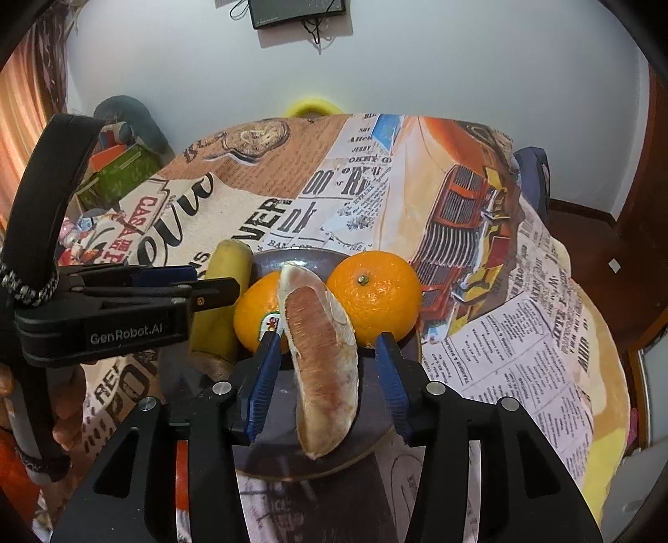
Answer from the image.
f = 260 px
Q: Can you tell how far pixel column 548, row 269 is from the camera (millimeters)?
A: 195 mm
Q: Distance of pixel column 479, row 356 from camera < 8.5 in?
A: yep
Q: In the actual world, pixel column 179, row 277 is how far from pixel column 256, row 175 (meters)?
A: 0.246 m
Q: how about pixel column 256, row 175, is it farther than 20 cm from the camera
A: yep
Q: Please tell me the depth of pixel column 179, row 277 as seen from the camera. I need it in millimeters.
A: 177 mm
